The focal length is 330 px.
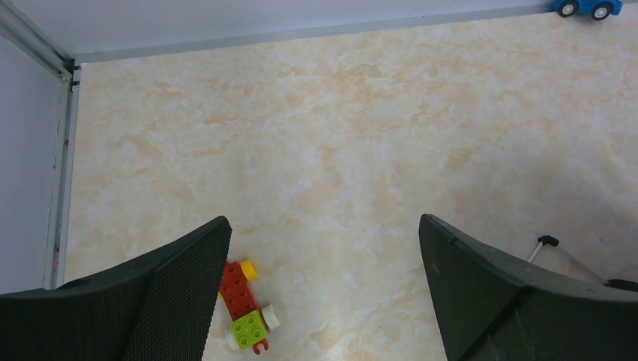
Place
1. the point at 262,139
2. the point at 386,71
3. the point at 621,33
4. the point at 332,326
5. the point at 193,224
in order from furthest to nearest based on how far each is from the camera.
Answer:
the point at 621,33 → the point at 386,71 → the point at 262,139 → the point at 193,224 → the point at 332,326

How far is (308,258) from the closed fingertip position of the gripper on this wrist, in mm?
298

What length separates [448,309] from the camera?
113 mm

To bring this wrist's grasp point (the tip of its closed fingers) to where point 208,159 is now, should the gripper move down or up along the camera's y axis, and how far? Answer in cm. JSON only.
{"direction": "up", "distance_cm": 5.0}

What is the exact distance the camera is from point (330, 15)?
1.798ft

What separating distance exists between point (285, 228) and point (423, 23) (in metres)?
0.427

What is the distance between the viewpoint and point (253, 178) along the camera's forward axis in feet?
1.532

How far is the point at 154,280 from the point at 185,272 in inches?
0.70

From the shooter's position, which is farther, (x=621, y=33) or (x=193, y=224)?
(x=621, y=33)

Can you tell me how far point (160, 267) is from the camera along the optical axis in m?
0.088

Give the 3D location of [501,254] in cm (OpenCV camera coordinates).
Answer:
(5.4, 2.2, 9.8)

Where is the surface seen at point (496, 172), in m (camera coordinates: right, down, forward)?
(0.256, -0.012, 0.479)

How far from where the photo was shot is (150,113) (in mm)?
494

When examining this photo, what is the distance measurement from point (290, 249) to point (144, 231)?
20.1 cm

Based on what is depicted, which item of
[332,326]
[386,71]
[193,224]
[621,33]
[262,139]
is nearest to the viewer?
[332,326]

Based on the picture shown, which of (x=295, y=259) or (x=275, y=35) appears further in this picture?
(x=275, y=35)

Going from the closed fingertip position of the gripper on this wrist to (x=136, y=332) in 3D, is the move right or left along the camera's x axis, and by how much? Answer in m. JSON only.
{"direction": "left", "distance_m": 0.045}

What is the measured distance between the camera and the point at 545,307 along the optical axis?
63 mm

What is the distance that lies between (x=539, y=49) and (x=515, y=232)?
1.085 ft

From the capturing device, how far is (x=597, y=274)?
0.437 m

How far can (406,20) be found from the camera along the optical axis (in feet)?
1.867

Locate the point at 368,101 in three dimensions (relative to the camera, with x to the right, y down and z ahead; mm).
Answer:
(69, -124, 511)

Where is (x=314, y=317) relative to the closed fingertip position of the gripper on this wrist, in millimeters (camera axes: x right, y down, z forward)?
(-13, 154, 262)

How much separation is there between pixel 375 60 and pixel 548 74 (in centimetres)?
29.1

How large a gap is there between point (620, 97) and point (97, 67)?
2.791 feet

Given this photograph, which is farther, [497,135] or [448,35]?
[448,35]

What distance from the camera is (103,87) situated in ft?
1.661
